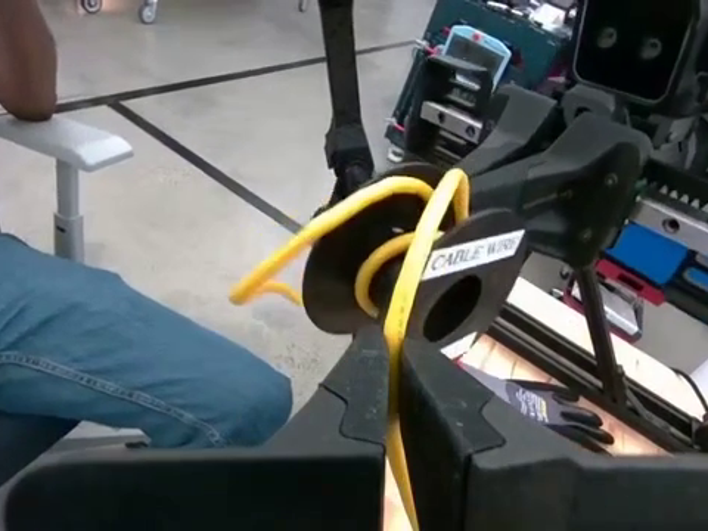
### Tell me the distance from the camera to the seated person seen at [6, 325].
[A] 0.28 metres
[B] 0.59 metres
B

### What's nearer the camera in this picture, point [394, 409] or point [139, 223]?
[A] point [139, 223]
[B] point [394, 409]
B

### Quick check: how far is the seated person seen at [6, 325] from point [394, 409]?
[A] 0.67 metres
[B] 1.14 metres
A

### As seen in the photo, which lies farther from the camera: point [534, 189] or point [303, 102]?
[A] point [534, 189]
[B] point [303, 102]
B

